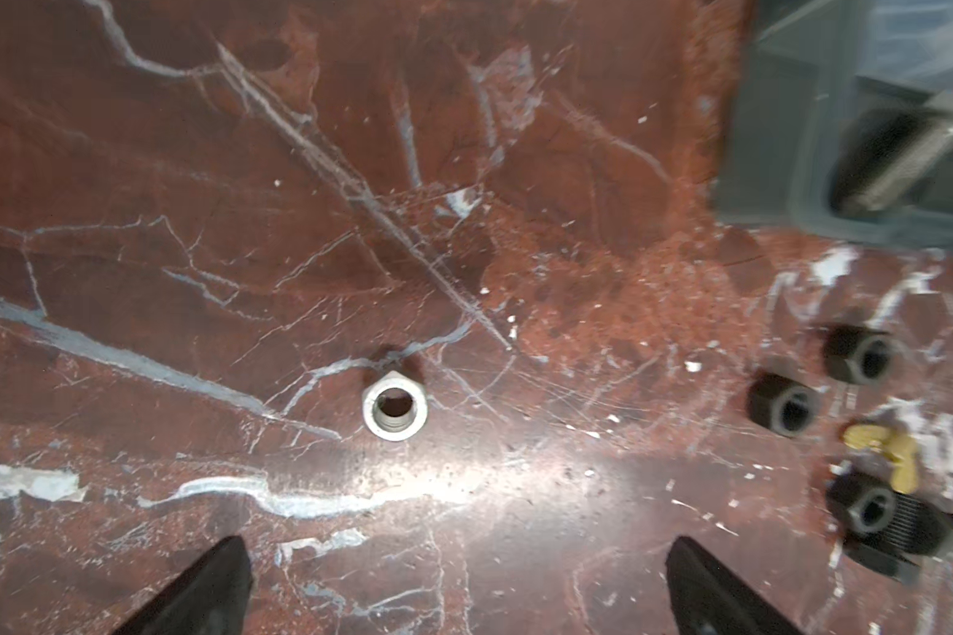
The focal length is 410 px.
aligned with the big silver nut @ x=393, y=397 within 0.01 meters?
Nope.

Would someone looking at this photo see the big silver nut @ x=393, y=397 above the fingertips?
Yep.

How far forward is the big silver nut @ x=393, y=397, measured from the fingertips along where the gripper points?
About 7.6 centimeters.

